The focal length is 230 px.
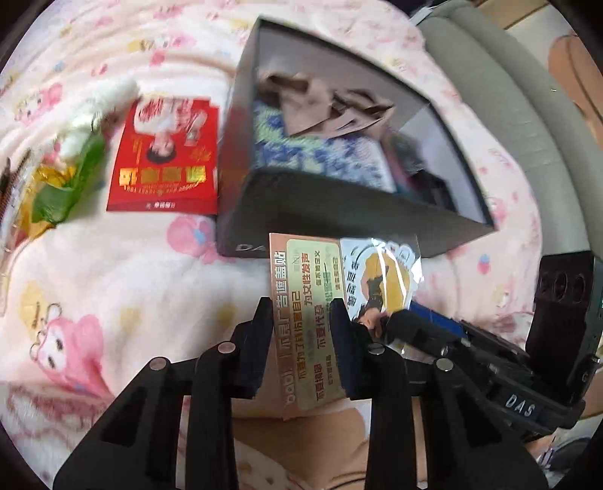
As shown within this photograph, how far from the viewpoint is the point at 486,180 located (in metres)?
0.34

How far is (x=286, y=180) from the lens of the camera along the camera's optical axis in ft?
0.30

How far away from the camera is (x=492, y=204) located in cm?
31.6

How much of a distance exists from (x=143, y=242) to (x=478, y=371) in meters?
0.22

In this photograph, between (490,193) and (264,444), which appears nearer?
(264,444)

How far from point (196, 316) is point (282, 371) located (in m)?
0.07

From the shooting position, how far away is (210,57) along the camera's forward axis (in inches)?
8.44

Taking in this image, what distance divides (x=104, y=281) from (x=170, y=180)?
3.54 inches

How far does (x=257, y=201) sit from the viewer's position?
0.340 feet

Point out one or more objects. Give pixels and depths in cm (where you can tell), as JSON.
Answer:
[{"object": "green-yellow wrapped packet", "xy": [60, 189]}, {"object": "beige cloth", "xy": [320, 102], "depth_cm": 18.3}, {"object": "black open box", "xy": [339, 222], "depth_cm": 13.2}, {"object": "red envelope", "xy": [166, 162], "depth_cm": 15.7}, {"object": "gold card", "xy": [302, 287], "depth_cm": 12.8}]

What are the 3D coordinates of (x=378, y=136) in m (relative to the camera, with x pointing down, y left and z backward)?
(-0.129, -0.092, -0.237)

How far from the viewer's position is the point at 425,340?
112mm

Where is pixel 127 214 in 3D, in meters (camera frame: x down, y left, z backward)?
(-0.024, 0.124, -0.133)

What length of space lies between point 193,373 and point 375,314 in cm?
11.3

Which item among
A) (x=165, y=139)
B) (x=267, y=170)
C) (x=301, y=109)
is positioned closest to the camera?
(x=267, y=170)

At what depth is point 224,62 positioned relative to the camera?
223 millimetres

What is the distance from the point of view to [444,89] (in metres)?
0.46
